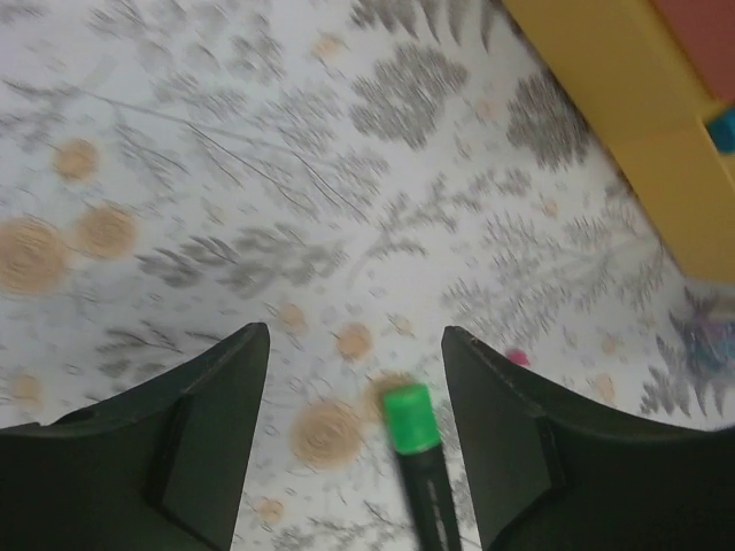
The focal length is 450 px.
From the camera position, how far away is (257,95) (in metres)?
0.24

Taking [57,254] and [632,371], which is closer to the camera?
[57,254]

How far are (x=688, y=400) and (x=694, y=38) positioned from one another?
0.23 meters

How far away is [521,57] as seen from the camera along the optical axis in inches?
10.60

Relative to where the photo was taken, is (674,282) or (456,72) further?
(674,282)

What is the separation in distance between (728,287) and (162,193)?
0.36 meters

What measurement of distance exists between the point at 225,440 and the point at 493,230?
0.21m

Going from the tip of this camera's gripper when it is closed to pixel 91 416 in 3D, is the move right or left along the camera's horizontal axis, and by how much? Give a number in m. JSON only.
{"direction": "left", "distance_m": 0.042}

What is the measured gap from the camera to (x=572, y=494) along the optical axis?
60mm

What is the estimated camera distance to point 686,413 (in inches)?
11.70

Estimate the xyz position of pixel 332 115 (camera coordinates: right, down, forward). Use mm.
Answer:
(-15, -91, 250)

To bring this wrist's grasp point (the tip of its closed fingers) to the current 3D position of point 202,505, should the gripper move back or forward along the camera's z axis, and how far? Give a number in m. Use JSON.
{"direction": "back", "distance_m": 0.060}

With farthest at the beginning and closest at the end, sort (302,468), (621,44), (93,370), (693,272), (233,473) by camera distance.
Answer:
1. (693,272)
2. (302,468)
3. (93,370)
4. (621,44)
5. (233,473)

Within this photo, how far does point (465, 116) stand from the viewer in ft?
0.87

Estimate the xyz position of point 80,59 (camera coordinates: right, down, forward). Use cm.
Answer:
(-14.2, -11.2, 22.7)

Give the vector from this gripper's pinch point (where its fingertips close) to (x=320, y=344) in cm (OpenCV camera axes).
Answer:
(-2.0, 1.9, 10.3)

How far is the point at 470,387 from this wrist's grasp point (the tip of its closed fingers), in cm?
4.8

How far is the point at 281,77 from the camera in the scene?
24.5 cm

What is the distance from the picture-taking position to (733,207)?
9.10 inches

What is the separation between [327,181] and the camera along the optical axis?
0.25 m

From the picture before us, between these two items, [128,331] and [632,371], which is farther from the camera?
[632,371]

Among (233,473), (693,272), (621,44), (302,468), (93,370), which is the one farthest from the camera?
(693,272)

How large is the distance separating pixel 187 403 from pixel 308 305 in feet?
0.56

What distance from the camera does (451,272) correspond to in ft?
0.87

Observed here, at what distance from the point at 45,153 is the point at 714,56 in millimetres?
314

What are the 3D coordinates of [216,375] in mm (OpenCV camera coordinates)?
(-31, 21, 97)

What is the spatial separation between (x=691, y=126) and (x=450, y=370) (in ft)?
0.62
